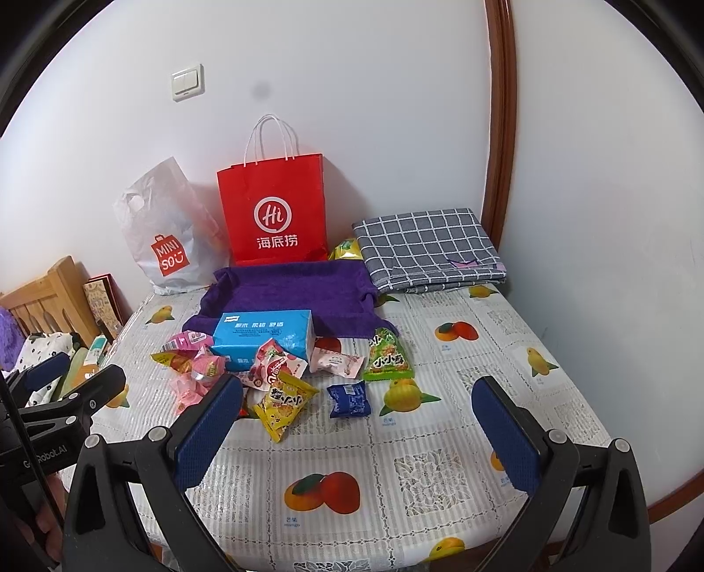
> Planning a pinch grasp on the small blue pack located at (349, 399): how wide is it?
about 0.044 m
